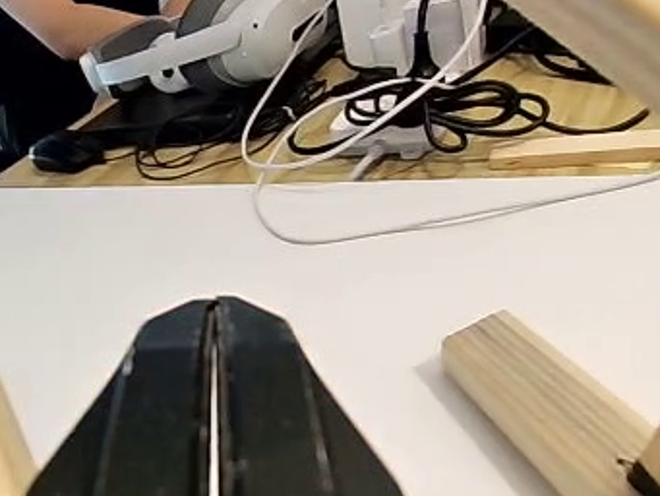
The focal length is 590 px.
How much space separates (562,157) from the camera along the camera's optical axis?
0.431 m

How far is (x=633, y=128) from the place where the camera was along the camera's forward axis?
45.6 centimetres

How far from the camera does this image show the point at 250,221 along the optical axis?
443 mm

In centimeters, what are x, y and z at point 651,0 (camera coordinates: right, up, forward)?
(6.1, 4.7, 13.0)

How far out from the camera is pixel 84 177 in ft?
2.027

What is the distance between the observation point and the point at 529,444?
235 mm

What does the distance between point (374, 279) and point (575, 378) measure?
13.0 cm

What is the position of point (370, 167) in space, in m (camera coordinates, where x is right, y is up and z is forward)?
(0.031, 0.064, 0.490)

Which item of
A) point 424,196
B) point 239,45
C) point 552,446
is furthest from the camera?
point 239,45

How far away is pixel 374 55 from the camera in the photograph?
0.558m

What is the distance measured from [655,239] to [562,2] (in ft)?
0.750

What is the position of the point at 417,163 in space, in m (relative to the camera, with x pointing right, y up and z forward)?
(0.065, 0.064, 0.479)

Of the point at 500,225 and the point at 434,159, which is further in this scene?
the point at 434,159

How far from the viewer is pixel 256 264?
39.5 cm

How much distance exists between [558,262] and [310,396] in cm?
29.5

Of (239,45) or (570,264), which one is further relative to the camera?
(239,45)

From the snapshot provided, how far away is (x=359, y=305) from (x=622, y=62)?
0.714 feet

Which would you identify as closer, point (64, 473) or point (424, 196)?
point (64, 473)

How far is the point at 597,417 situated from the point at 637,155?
238 mm

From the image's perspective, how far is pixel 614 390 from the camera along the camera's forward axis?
267 mm

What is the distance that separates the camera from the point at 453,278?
1.133 feet

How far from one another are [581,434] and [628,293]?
108 millimetres

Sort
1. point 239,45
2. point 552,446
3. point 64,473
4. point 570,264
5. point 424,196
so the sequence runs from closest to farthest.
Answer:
point 64,473 < point 552,446 < point 570,264 < point 424,196 < point 239,45
